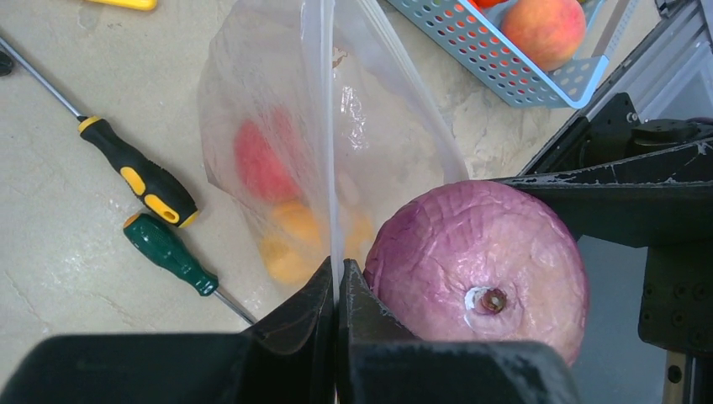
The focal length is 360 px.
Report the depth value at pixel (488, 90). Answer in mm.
About 408 mm.

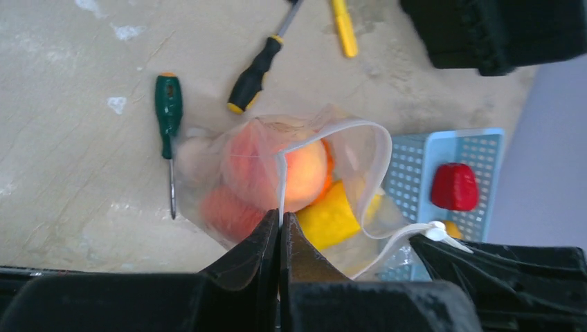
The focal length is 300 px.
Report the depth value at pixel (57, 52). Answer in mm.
About 266 mm.

